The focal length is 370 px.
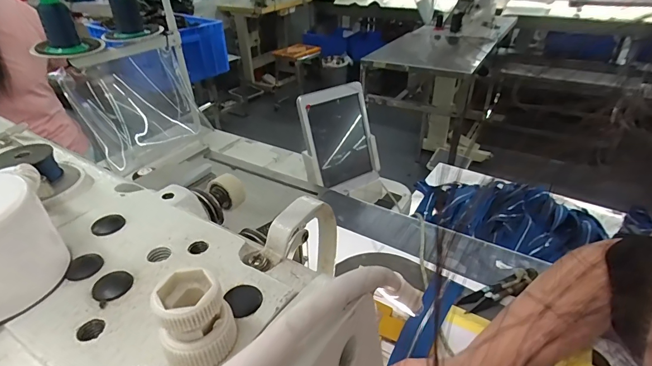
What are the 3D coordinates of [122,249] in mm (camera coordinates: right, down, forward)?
(-76, 25, 138)

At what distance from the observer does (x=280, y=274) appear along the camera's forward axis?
132 mm

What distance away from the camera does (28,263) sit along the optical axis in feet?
0.381

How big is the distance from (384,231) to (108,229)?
43.4 centimetres

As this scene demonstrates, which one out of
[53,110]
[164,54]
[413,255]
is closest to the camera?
[413,255]

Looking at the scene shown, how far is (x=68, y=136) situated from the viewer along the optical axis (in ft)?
3.514

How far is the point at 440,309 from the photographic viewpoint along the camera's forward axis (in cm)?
42.3

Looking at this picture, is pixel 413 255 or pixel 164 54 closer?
pixel 413 255

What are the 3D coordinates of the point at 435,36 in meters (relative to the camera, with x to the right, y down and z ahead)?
(0.710, -0.948, 2.384)

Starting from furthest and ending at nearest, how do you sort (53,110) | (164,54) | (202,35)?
(202,35) > (53,110) > (164,54)

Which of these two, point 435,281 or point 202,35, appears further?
point 202,35

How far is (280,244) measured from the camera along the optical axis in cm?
14.2

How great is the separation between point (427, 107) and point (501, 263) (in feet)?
4.827

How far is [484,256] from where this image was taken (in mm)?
500

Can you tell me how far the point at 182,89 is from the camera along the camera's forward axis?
2.983ft

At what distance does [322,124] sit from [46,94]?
819mm

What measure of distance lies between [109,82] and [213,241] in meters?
0.777

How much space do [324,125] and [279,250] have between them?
0.590 m

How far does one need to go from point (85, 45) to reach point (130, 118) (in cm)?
16.0

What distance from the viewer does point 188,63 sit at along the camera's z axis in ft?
4.337

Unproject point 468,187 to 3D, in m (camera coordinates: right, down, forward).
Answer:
(0.425, 0.013, 1.101)

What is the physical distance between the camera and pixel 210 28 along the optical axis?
1350 millimetres
